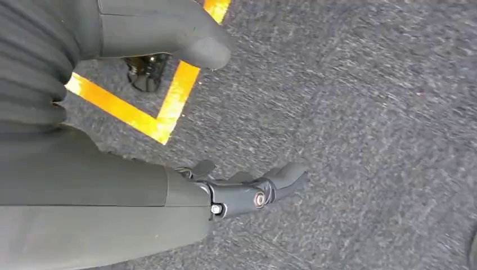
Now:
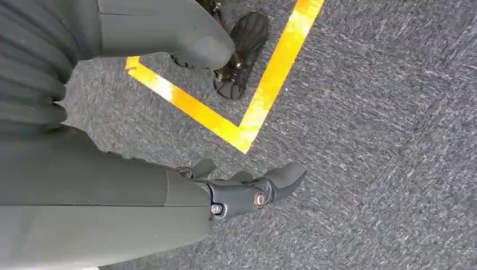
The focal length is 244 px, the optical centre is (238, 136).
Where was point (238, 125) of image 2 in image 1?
[155, 117]
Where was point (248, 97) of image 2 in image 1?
[164, 90]
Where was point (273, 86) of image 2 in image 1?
[187, 80]
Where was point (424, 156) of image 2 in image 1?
[309, 136]
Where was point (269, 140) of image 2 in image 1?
[187, 131]
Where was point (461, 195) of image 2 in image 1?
[333, 164]
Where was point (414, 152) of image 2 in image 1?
[303, 134]
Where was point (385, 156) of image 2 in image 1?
[282, 138]
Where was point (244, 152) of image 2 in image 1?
[164, 143]
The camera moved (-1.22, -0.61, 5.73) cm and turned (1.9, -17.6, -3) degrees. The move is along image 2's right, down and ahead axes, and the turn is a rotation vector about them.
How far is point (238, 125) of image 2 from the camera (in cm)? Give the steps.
Match in image 1: (155, 117)
Lens distortion: small
Without the rotation = (155, 117) rotated by (-1.9, 17.6, 3) degrees = (234, 124)
Parallax in x = 234 - 238 = -4 px, too small to triangulate
Depth ~ 68.9 cm
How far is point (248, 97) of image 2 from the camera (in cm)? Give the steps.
Match in image 1: (164, 90)
Lens distortion: small
Without the rotation = (164, 90) rotated by (-1.9, 17.6, 3) degrees = (243, 98)
Parallax in x = 243 - 248 = -5 px, too small to triangulate
Depth ~ 66.1 cm
